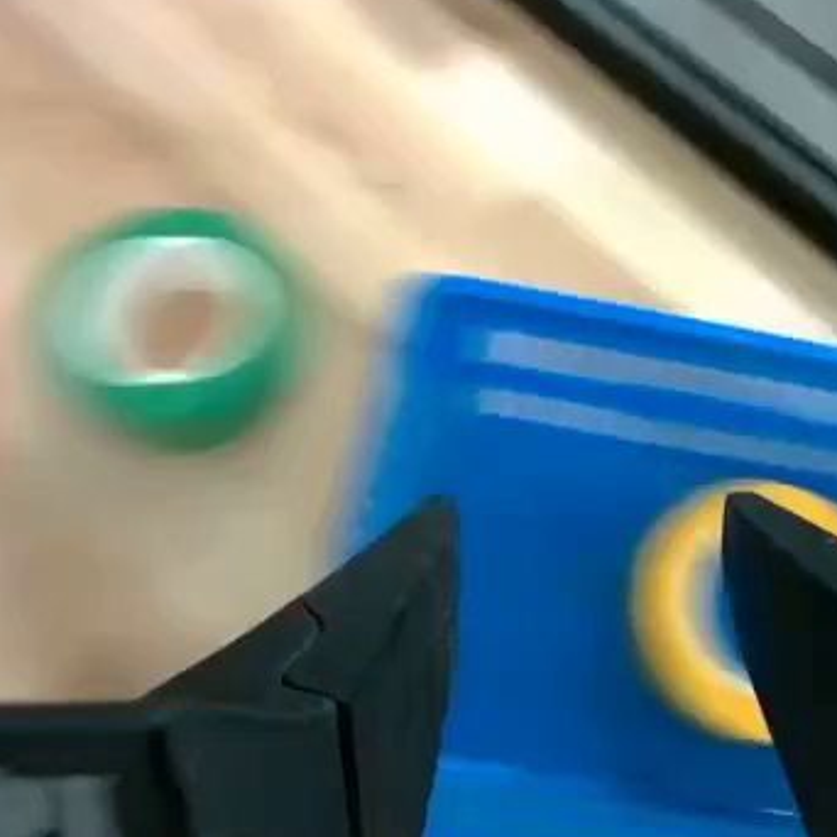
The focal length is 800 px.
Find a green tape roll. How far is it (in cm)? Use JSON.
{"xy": [172, 297], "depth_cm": 22.9}
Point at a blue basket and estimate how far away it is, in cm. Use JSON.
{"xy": [573, 407], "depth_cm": 21.8}
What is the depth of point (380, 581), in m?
0.08
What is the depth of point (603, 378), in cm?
20.7
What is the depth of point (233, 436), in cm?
21.5
